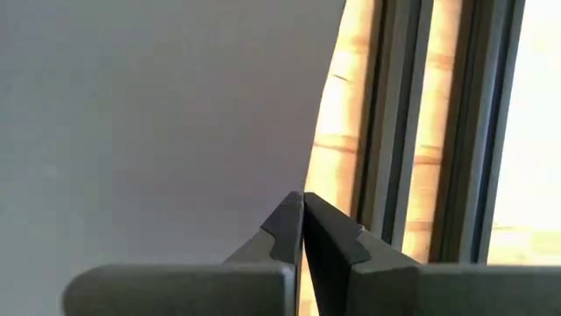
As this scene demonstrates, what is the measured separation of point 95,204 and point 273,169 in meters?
0.085

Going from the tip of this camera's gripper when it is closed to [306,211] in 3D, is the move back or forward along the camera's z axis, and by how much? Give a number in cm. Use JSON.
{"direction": "back", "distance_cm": 2.1}

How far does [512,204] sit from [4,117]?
0.277 meters

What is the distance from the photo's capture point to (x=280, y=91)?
146 mm

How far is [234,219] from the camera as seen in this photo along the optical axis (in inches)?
5.69

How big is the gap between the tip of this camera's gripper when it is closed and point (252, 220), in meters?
0.047

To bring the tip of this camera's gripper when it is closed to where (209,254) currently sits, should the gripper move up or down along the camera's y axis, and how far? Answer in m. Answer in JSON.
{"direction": "down", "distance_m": 0.029}

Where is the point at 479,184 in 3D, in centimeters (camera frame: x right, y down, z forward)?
(11.0, 1.4, 15.7)

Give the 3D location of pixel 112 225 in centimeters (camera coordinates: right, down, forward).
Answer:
(-7.9, 3.1, 13.2)

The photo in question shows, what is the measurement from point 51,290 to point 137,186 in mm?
61

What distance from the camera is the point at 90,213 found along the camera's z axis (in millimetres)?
130

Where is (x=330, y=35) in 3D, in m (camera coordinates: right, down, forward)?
(0.025, -0.065, 0.149)

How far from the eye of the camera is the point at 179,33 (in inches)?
5.22

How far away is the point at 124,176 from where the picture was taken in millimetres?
132

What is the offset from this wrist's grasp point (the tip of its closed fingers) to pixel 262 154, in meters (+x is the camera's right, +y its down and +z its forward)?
(-0.020, -0.021, 0.037)

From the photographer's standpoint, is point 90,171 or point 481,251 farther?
point 481,251

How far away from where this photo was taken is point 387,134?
5.53 inches

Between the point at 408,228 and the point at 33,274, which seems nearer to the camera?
the point at 33,274

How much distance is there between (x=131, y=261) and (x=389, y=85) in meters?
0.151

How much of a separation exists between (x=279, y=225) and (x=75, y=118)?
0.112 meters

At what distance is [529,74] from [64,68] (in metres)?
0.256

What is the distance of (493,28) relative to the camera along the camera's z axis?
6.24 inches

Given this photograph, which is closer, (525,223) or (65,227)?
(65,227)

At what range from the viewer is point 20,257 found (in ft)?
0.415

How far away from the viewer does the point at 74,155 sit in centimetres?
12.7
